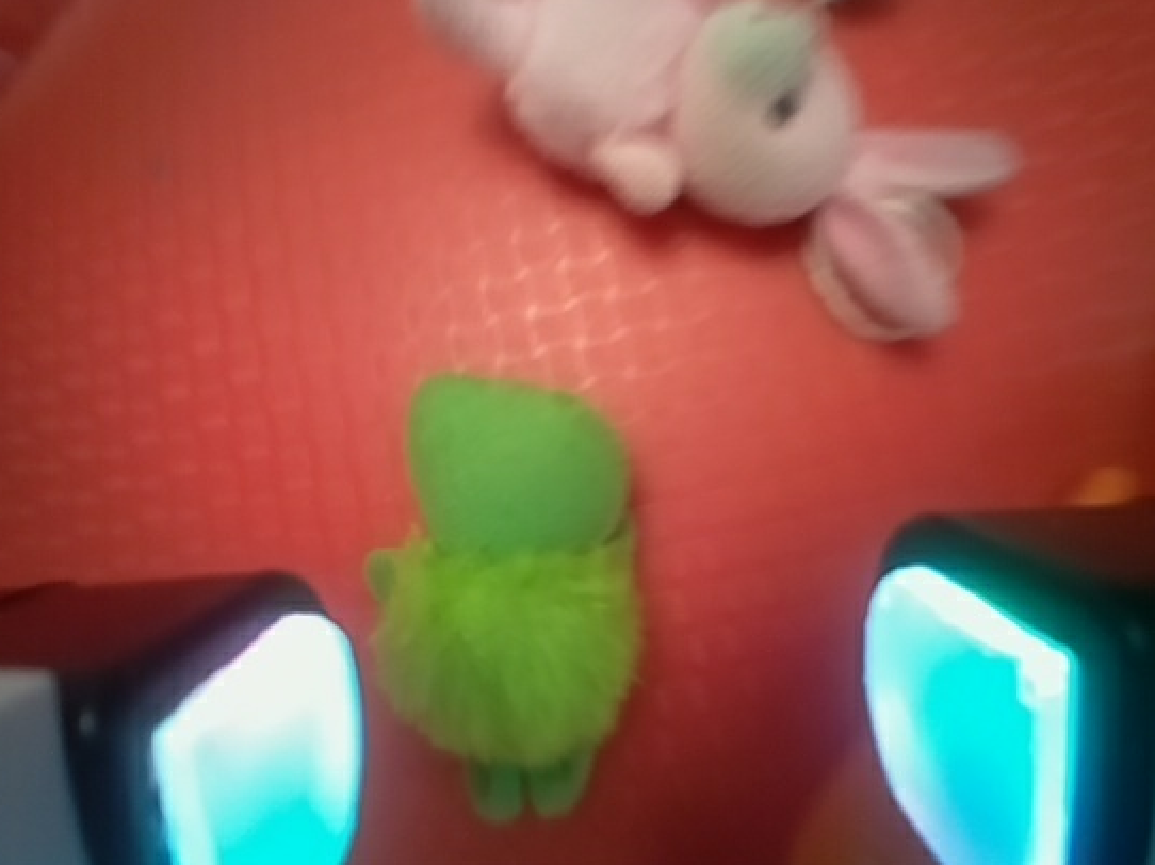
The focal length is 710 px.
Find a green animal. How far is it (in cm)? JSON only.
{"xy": [506, 644], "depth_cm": 9.9}
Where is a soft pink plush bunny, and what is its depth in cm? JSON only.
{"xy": [661, 84], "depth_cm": 11.8}
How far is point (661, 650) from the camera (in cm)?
13.1
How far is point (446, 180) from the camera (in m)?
0.150
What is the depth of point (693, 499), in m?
0.135
